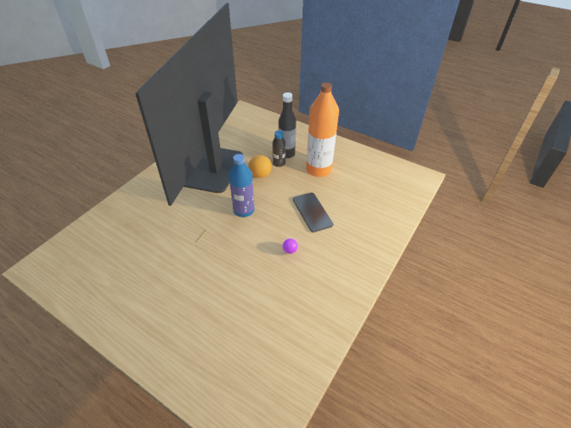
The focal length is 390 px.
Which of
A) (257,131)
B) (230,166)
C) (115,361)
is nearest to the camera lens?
(115,361)

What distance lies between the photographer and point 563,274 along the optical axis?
1.828 m

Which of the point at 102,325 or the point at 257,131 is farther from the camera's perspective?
the point at 257,131

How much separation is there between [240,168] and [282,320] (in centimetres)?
42.0

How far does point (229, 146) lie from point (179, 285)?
0.605m

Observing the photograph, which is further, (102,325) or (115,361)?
(102,325)

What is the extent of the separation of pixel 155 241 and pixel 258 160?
40.9cm

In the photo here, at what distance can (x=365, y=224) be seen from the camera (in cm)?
118.1

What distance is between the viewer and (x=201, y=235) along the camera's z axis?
1141 millimetres

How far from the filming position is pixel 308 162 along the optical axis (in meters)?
1.315

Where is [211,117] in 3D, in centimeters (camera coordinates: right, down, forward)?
(-22.5, -29.2, 118.3)

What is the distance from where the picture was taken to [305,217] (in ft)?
3.891

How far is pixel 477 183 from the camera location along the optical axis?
7.379 ft

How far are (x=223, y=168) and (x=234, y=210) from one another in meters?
0.215

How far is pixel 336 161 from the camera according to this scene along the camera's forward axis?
1.382m

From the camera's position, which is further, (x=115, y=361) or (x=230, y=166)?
(x=230, y=166)

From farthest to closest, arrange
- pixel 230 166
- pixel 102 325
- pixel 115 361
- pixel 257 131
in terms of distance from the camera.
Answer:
pixel 257 131, pixel 230 166, pixel 102 325, pixel 115 361

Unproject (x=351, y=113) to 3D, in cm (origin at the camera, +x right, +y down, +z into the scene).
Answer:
(41.9, -64.4, 251.5)

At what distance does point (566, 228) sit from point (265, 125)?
164.0cm

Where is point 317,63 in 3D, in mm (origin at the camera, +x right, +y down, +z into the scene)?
(195, -930, 2423)

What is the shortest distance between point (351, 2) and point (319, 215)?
1.452 meters

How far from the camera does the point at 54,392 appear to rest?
4.723 ft

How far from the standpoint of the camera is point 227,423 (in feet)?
2.632
